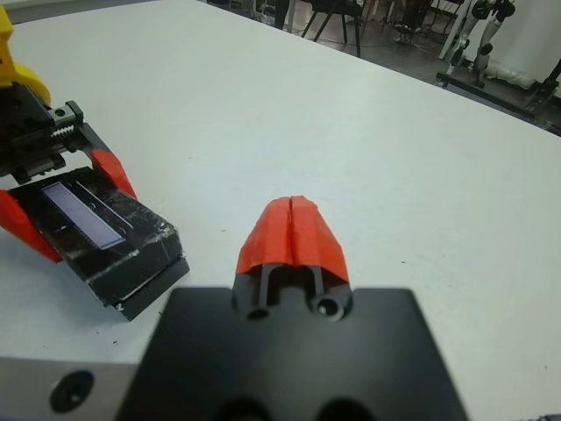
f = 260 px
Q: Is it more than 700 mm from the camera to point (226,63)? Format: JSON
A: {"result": false}
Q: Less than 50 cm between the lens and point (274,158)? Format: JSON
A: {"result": true}
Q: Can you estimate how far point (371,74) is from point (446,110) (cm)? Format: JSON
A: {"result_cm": 15.2}
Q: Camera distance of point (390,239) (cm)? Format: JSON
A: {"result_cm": 22.6}
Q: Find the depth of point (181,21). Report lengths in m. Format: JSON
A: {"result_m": 0.572}
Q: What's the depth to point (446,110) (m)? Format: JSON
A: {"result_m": 0.404}
